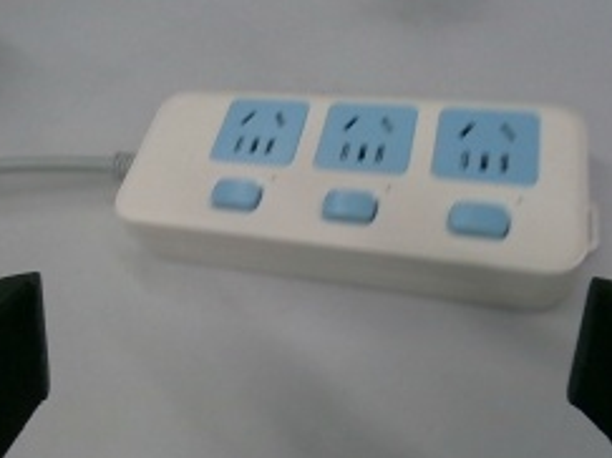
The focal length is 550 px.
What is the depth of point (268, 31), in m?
0.299
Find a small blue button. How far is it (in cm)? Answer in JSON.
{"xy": [351, 205], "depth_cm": 18.9}
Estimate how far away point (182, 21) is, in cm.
32.4
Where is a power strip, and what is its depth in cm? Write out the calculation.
Position in the image: (409, 195)
Opposite edges: (125, 185), (593, 209)
Size in the image = √((593 - 125)² + (209 - 185)²) = 469 px
True size ≈ 16.6 cm
Depth = focal length × true size / size in the image = 550 × 16.6 / 469 = 19.5 cm
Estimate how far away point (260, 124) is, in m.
0.220
